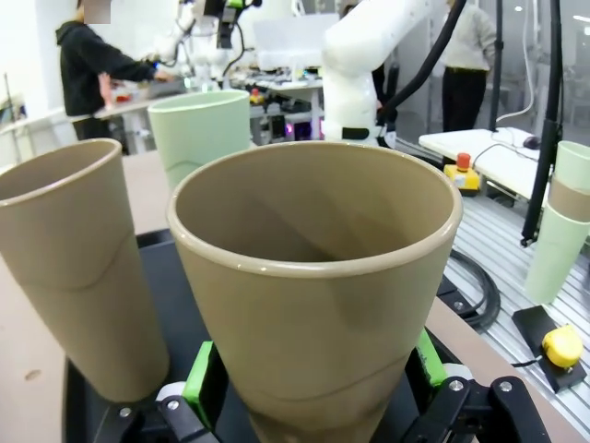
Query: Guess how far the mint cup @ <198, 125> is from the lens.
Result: 23.3 centimeters
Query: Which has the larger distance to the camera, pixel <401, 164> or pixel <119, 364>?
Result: Pixel <119, 364>
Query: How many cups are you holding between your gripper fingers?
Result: One cup
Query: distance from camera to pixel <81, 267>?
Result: 13.1 centimeters
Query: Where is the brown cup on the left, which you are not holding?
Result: It is on the black tray, to the left of the cup in your gripper.
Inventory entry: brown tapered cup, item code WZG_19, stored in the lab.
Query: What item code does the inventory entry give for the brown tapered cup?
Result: The item code is WZG_19.
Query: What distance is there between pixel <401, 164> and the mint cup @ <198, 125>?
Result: 17.6 centimeters
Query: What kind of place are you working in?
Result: A robotics lab or workshop
